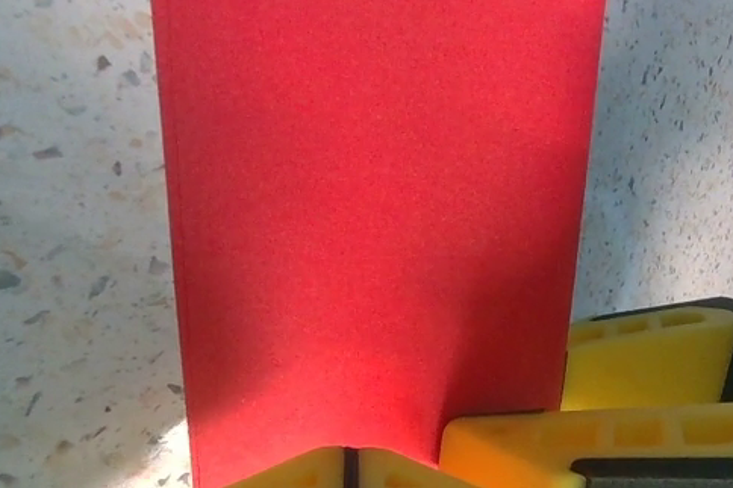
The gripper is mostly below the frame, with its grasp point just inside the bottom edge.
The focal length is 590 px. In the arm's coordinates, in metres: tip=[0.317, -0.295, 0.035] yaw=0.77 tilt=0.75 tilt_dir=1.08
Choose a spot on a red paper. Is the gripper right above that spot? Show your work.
Red paper: at (379, 108)
Going straight down, the gripper lands at: (274, 421)
Offset right in the picture ≈ 0.021 m
Offset up in the picture ≈ 0.056 m
Picture right, in the arm's axes = (cos(yaw), sin(yaw)) = (cos(0.77), sin(0.77)) = (0.718, 0.696)
Picture up, in the arm's axes = (-sin(yaw), cos(yaw)) = (-0.696, 0.718)
Move = offset right × picture right + offset up × picture up = 0.021 × (0.718, 0.696) + 0.056 × (-0.696, 0.718) = (-0.024, 0.055) m
Goal = tip + move = (0.317, -0.295) + (-0.024, 0.055) = (0.293, -0.240) m
Length of the move = √((-0.024)² + 0.055²) = 0.060 m
Lined up (within 0.02 m)? 0.060 ≥ 0.02, so no
